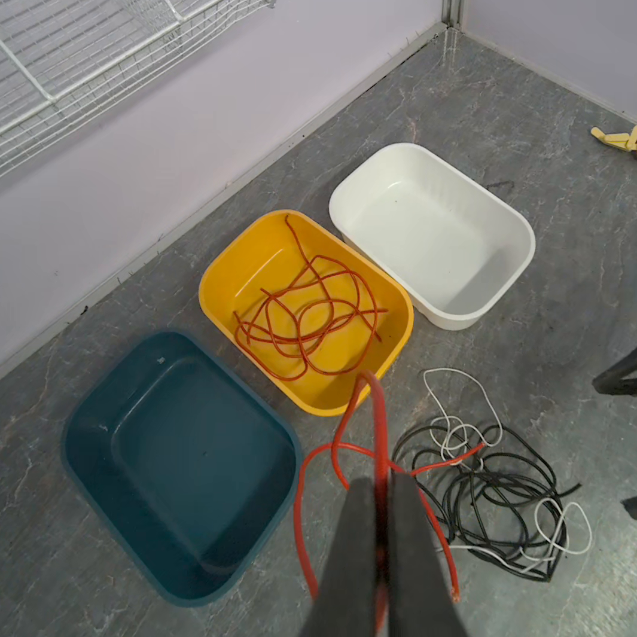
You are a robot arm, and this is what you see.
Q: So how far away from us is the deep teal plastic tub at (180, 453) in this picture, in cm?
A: About 45.8 cm from the camera.
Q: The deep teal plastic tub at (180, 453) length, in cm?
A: Best guess, 24.0 cm.
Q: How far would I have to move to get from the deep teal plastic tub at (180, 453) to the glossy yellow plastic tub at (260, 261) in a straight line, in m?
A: Looks like 0.234 m.
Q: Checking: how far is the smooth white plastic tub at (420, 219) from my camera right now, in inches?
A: The camera is 22.6 in from the smooth white plastic tub at (420, 219).
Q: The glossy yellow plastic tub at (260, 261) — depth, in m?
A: 0.549 m.
